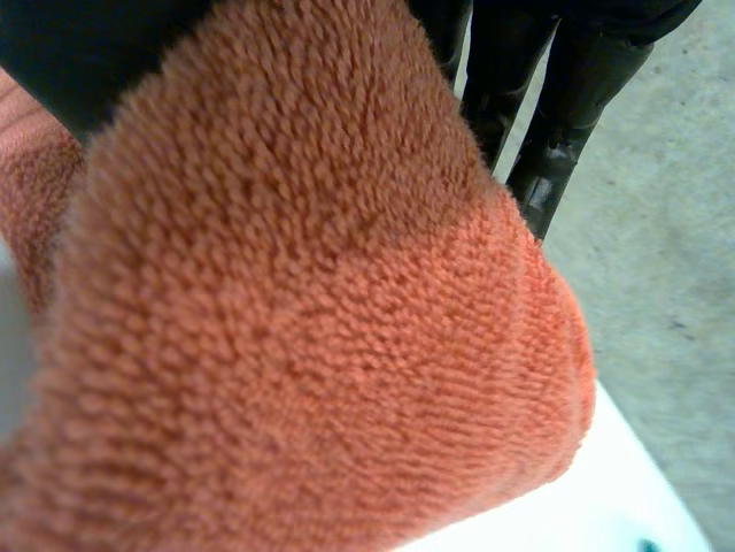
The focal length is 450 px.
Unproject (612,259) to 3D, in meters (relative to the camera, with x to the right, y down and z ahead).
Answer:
(0.295, -0.015, 0.532)

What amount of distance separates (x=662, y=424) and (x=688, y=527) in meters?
0.104

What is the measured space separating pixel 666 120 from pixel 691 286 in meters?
0.186

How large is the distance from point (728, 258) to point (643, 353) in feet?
0.444

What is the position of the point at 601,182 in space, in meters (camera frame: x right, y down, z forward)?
(0.280, -0.106, 0.530)

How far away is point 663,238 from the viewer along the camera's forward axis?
0.506 metres

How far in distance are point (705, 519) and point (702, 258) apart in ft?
0.984

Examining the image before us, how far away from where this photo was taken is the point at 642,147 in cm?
50.6

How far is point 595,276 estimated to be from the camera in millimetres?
543

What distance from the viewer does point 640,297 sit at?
0.523 metres

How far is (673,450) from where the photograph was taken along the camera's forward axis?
1.716ft

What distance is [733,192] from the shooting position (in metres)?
0.472

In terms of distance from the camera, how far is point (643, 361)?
528 mm

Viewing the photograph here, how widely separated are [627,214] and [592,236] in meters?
0.044

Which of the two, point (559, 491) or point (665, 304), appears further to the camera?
point (665, 304)

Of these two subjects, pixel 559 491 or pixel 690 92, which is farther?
pixel 690 92

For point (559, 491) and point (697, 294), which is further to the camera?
point (697, 294)

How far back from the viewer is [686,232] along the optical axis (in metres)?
0.495

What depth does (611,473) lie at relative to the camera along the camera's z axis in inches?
14.75

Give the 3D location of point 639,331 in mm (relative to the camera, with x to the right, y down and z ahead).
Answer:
(323, 70, 527)

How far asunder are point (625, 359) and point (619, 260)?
0.390 ft
